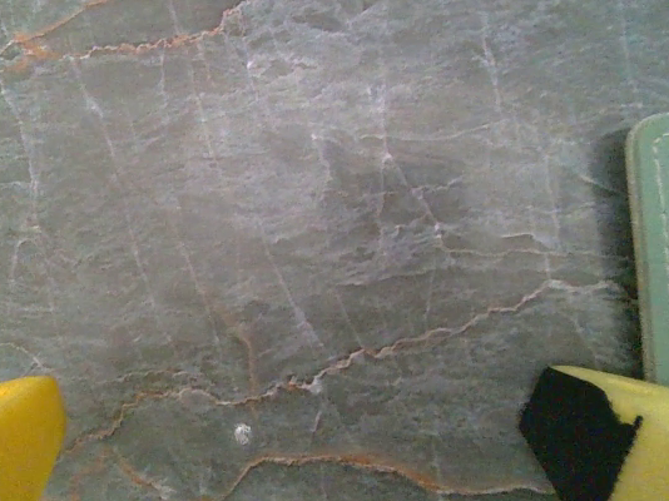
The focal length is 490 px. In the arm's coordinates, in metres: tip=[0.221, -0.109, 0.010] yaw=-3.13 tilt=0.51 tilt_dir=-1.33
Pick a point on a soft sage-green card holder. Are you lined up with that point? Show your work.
Soft sage-green card holder: pixel (665, 145)
Where the gripper would land: (305, 381)
Gap right in the picture ≈ 0.067 m
Gap up in the picture ≈ 0.044 m
Picture right, in the arm's axes = (cos(yaw), sin(yaw)) = (cos(-3.13), sin(-3.13)) = (-1.000, -0.012)
Picture up, in the arm's axes = (-sin(yaw), cos(yaw)) = (0.012, -1.000)
Move = gap right × picture right + gap up × picture up = 0.067 × (-1.000, -0.012) + 0.044 × (0.012, -1.000) = (-0.066, -0.045) m
Goal = tip + move = (0.221, -0.109) + (-0.066, -0.045) = (0.155, -0.154) m
Length of the move = √((-0.066)² + (-0.045)²) = 0.080 m
Lined up (within 0.02 m)? 0.080 ≥ 0.02, so no
